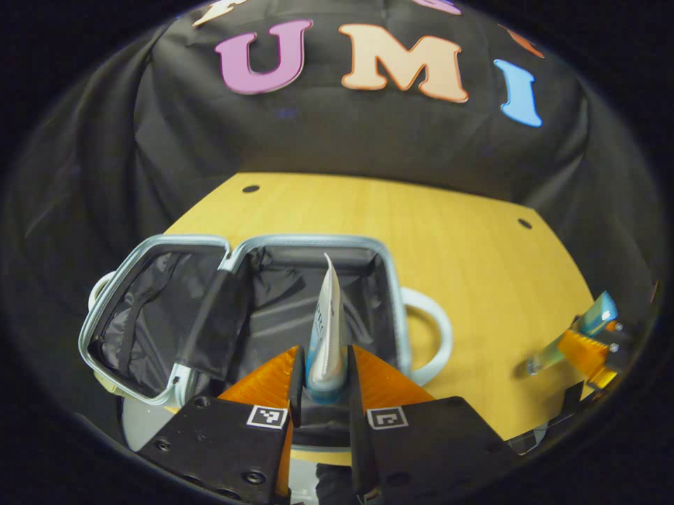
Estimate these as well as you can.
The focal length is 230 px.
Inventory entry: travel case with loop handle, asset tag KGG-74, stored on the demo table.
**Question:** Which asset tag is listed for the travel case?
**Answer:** Asset tag KGG-74

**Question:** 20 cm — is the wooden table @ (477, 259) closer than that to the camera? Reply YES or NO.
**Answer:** NO

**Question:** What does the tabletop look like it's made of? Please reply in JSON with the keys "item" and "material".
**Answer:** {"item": "tabletop", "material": "wood or wood-look laminate"}

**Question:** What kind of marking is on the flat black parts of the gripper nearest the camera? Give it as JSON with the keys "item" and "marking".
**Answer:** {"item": "gripper", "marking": "square black-and-white fiducial tags"}

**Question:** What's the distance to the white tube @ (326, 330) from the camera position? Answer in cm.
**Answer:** Roughly 11.2 cm.

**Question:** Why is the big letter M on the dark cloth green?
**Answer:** The letter M isn't green; it is a pale orange or peach colour.

